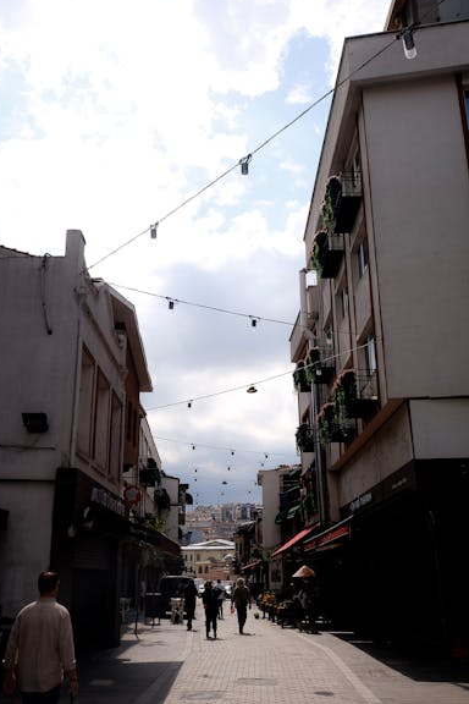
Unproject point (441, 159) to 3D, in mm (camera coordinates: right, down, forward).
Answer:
(5622, -5209, 17885)

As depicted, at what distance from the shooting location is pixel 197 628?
24.1 m

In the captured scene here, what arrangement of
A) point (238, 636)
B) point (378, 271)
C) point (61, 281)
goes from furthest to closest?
point (238, 636) → point (378, 271) → point (61, 281)

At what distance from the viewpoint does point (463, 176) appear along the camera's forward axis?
692 inches

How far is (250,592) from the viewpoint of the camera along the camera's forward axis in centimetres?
5727

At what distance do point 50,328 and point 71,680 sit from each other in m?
9.24

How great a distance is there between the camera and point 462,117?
18.1 metres

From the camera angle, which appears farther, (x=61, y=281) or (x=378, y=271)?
(x=378, y=271)

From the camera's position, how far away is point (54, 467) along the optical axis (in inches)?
498

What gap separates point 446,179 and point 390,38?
4850mm

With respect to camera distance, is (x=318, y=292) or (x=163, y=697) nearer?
(x=163, y=697)

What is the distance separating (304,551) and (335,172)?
14.2m

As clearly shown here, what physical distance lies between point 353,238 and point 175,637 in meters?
14.0

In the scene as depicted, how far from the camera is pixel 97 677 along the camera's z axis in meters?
11.7

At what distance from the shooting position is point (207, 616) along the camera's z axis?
65.8 ft

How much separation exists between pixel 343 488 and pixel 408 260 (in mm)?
10725

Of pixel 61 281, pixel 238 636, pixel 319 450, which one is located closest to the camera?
pixel 61 281

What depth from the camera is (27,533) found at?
482 inches

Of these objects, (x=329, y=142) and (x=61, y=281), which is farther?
(x=329, y=142)

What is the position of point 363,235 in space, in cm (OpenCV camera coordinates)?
(398, -358, 2019)

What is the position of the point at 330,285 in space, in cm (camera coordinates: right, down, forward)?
(374, -258, 2542)

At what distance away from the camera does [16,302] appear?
45.2ft

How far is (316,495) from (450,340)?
1355 centimetres
